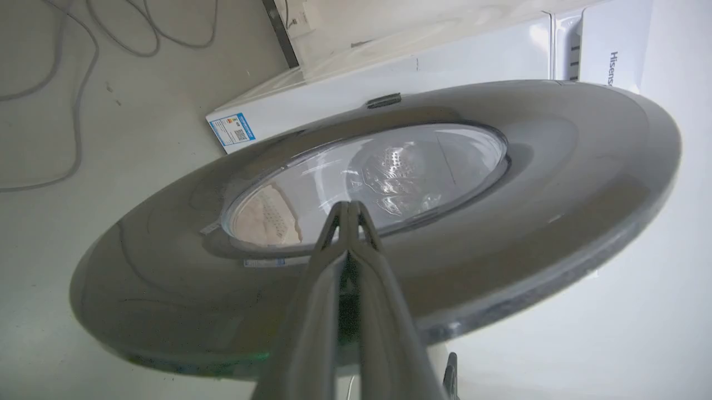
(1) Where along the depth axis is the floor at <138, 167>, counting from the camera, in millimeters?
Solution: 534
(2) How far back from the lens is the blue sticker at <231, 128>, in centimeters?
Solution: 70.1
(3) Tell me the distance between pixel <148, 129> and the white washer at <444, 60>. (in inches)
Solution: 24.4
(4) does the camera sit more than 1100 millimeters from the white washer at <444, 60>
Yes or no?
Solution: no
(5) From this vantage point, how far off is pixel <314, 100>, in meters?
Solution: 0.624
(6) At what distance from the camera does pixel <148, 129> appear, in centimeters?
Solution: 55.6
